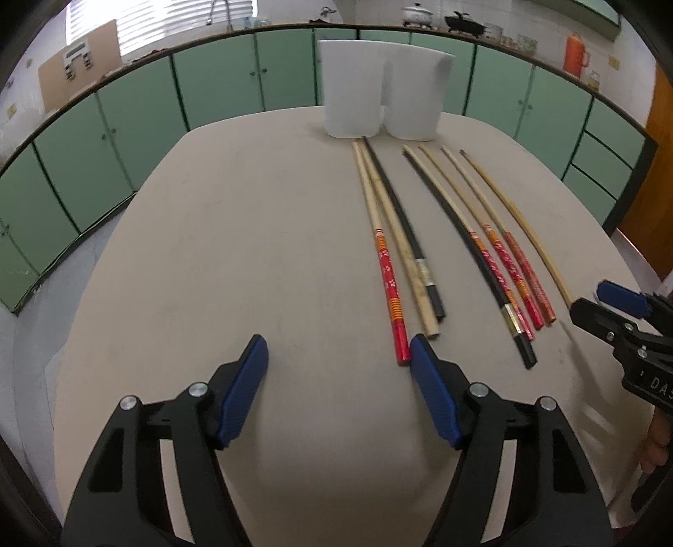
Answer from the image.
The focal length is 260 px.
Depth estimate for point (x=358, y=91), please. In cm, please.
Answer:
Point (x=358, y=91) is at a depth of 22.5 centimetres.
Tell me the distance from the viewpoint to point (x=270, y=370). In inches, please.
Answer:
The distance between the lens and point (x=270, y=370) is 4.5 inches.
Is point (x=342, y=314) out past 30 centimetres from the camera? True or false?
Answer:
false
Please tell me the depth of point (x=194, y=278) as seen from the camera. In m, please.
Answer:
The camera is separated from point (x=194, y=278) by 0.148 metres.
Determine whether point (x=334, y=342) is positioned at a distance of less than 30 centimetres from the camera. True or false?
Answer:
true
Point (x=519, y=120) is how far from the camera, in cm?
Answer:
Point (x=519, y=120) lies at roughly 100.1 centimetres from the camera.
